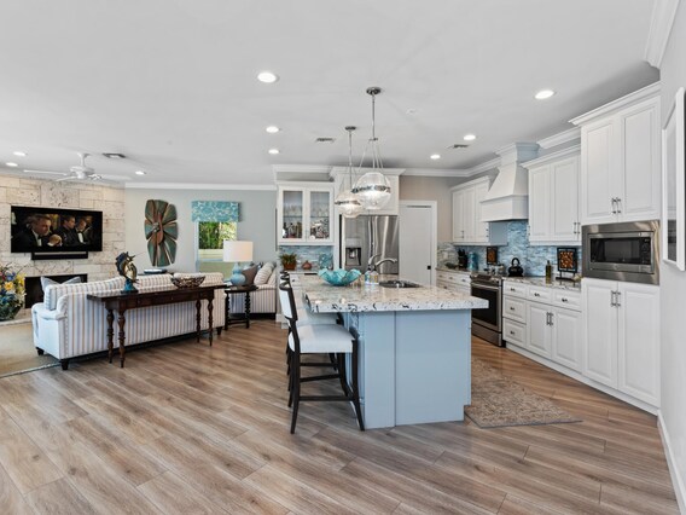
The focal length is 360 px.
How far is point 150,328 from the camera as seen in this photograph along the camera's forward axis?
4.35 metres

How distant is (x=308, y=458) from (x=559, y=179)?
3.81 metres

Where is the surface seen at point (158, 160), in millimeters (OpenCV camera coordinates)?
(-2860, -1508, 5528)

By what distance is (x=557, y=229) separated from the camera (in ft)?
13.2

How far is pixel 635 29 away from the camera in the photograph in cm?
222

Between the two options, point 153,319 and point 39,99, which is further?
point 153,319

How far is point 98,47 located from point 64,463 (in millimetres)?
2601

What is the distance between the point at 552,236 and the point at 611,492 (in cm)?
286

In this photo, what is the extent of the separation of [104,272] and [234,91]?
20.1 ft

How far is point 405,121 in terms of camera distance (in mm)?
3803

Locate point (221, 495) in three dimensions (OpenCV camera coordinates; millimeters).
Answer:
(-613, 1198, 1802)

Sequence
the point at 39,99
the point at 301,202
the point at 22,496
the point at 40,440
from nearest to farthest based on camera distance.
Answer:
1. the point at 22,496
2. the point at 40,440
3. the point at 39,99
4. the point at 301,202

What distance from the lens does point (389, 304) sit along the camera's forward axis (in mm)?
2309

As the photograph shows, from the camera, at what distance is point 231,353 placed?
419cm

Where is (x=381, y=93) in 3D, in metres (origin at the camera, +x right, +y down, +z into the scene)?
(0.33, -1.41, 3.09)

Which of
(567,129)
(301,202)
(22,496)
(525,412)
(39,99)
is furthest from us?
(301,202)

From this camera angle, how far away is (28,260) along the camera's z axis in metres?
6.44

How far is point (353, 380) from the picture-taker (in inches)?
97.7

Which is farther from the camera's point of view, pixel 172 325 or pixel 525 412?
pixel 172 325

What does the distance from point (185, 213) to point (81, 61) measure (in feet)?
18.0

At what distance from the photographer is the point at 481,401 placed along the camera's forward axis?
2873mm

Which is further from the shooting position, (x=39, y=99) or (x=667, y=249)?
(x=39, y=99)

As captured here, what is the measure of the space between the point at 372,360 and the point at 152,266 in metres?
6.80
